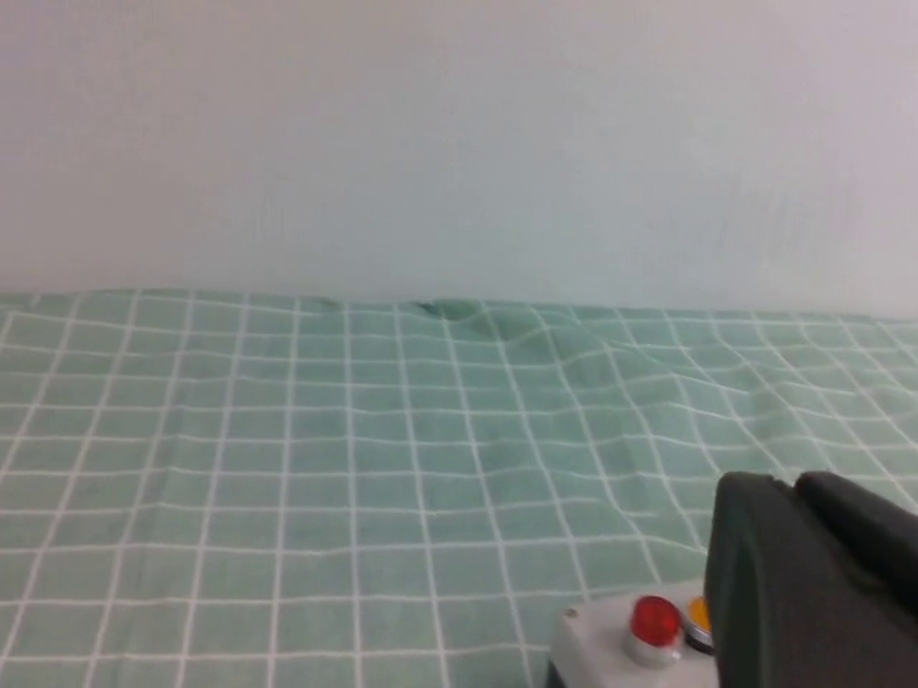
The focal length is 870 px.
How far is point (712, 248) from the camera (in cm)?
88.0
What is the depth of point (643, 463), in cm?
67.2
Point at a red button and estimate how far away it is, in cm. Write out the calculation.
Location: (654, 617)
Opposite edges: (631, 616), (681, 626)
Span in pixels = sqrt((681 - 631)**2 + (626 - 616)**2) = 51 px
True span ~ 2.4 cm
Distance from the camera = focal length * true span / span in pixels = 870 * 2.4 / 51 = 40.9 cm
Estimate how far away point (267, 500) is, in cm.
61.2
